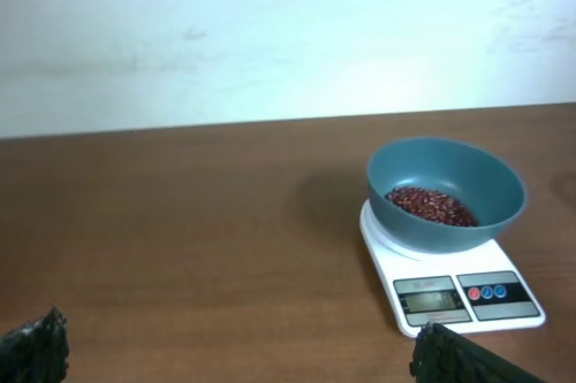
The lateral move that lines the hand up with the white scale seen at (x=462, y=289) is 0.24 meters to the right.
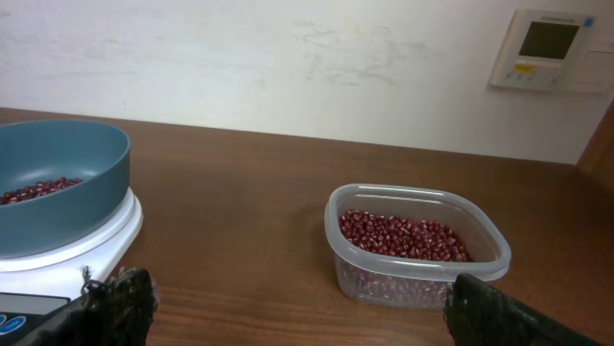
The lateral move that lines the hand up with the blue bowl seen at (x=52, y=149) is 0.28 meters to the left.
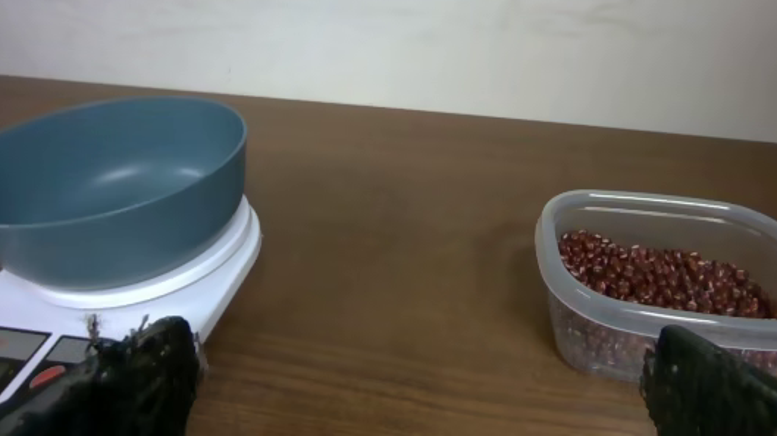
The lateral move that lines the hand up with the bowl seen at (x=103, y=185) is 0.25 meters to the left.
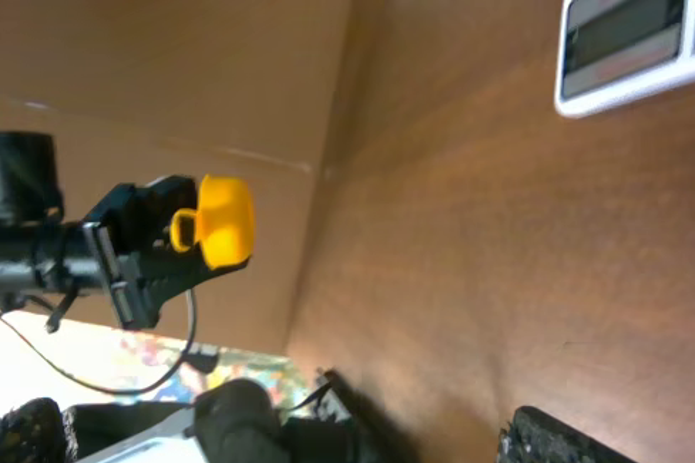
The lateral move that lines the hand up with the scale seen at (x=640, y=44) is 0.16 meters to the right.
